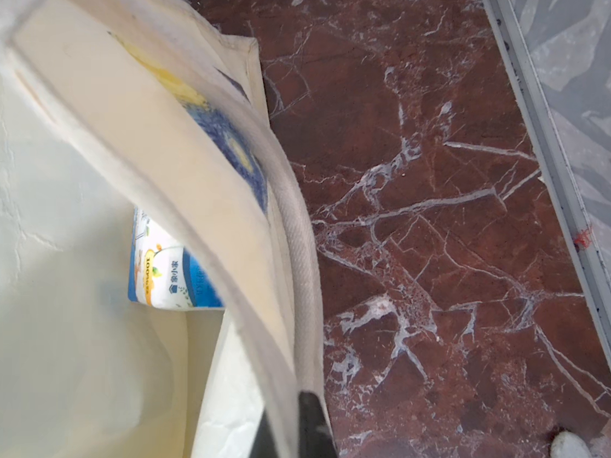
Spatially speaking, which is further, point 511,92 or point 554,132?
point 554,132

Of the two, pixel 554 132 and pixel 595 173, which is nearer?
pixel 595 173

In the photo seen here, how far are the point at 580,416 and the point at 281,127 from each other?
356mm

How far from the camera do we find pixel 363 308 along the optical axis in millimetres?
347

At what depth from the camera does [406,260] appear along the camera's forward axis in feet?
1.15

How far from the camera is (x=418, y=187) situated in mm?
354

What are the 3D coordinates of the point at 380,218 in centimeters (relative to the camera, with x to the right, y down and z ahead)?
(7.0, -1.1, 35.2)

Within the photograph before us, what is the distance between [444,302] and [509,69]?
0.22 metres

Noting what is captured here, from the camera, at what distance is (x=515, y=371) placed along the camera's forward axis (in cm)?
34.3

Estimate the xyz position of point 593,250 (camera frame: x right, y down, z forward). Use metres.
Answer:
(0.295, 0.018, 0.394)

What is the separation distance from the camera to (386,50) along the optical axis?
1.191ft

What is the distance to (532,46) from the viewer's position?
39.6cm

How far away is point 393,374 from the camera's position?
34.4 cm

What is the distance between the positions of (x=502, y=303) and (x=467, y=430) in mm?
106

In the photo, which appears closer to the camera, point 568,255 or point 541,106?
point 568,255

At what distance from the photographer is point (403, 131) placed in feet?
1.17

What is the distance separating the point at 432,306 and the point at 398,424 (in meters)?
0.10

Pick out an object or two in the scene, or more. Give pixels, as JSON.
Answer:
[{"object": "rope handle", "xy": [302, 265]}]
